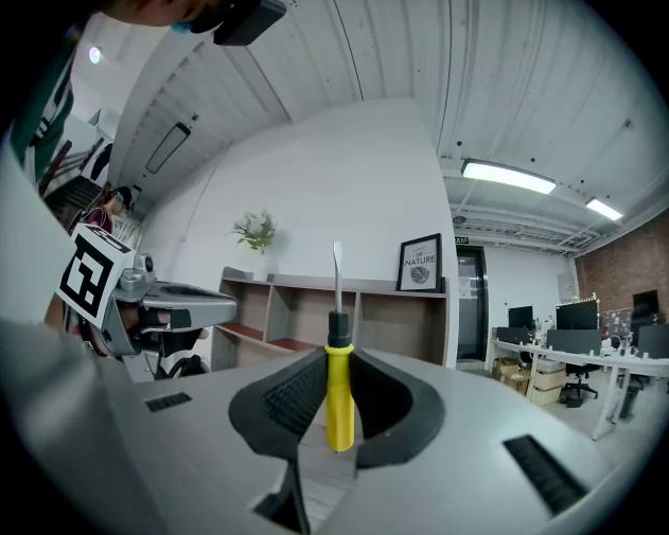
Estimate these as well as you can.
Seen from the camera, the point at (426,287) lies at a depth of 48.9 centimetres.
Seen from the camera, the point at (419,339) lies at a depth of 54.3 centimetres.
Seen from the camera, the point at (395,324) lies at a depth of 58.8 centimetres.
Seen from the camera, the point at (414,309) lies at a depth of 57.5 centimetres.
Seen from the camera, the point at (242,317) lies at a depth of 83.1 centimetres.
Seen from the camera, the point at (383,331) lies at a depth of 60.0 centimetres.
